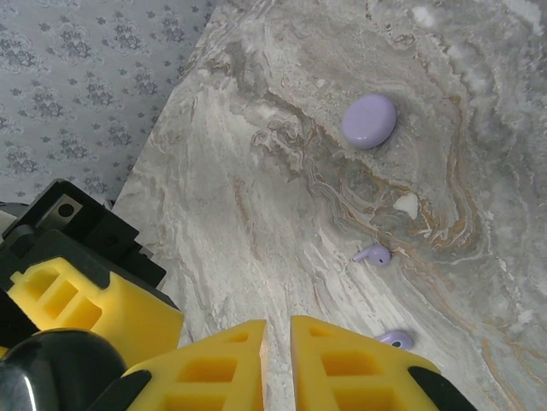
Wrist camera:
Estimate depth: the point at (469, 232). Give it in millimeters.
230mm
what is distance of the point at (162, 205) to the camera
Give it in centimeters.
53.5cm
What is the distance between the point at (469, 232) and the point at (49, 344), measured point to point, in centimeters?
24.3cm
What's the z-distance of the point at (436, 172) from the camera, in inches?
10.1in
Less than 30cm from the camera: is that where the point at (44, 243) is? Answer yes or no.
yes
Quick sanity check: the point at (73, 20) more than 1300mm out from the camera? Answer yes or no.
no
